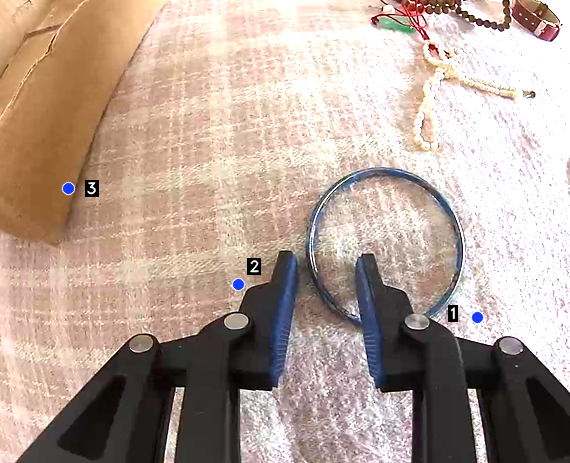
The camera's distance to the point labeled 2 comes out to 12.4 cm.
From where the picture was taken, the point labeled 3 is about 12.6 cm away.
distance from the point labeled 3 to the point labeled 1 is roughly 19.7 cm
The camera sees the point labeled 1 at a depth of 11.5 cm.
